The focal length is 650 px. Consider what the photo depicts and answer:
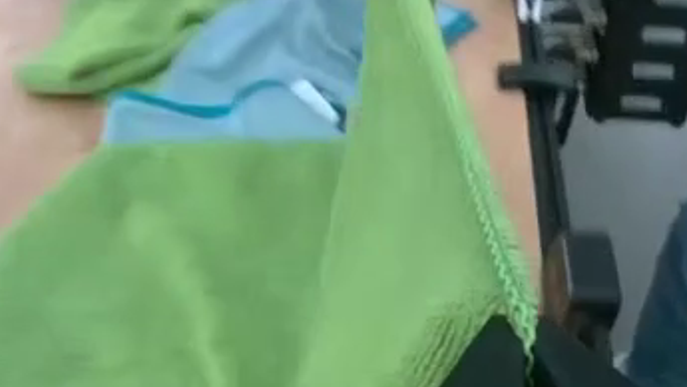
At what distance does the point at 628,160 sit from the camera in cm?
158.4

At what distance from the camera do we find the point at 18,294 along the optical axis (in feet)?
1.20

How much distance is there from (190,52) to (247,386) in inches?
11.00

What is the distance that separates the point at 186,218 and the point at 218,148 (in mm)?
54

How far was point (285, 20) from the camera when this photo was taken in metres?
0.51

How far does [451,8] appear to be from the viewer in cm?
55.9

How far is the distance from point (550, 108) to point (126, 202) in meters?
0.29

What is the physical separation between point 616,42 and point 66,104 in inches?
20.53

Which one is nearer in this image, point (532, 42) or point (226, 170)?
point (226, 170)

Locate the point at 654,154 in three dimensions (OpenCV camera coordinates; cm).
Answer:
(81.4, -10.6, 159.2)

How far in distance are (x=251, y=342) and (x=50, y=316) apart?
0.346ft

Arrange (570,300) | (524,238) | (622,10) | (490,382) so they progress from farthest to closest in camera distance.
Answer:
(622,10), (524,238), (570,300), (490,382)

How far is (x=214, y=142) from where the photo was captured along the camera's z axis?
0.43m

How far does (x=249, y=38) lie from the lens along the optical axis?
0.51m

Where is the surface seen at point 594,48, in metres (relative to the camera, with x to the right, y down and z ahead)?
(0.274, -0.159, 0.679)

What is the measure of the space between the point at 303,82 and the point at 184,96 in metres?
0.08

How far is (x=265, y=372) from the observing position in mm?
320

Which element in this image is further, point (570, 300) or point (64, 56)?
point (64, 56)

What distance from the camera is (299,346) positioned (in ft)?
1.07

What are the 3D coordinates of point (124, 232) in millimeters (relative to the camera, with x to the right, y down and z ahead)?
(-122, 23, 393)

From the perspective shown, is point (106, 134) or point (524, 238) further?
point (106, 134)

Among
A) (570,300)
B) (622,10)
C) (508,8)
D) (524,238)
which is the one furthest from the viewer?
(622,10)

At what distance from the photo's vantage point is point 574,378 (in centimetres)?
7.5
